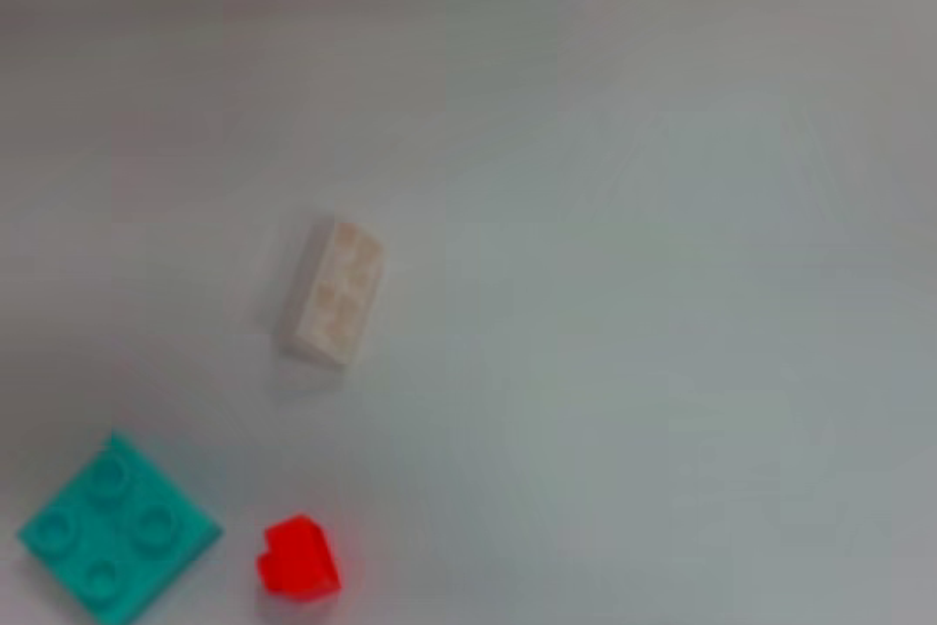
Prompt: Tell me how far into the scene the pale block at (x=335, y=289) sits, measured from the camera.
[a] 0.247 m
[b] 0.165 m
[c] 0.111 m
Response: [a]

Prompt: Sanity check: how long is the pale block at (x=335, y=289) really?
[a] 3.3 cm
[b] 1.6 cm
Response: [a]

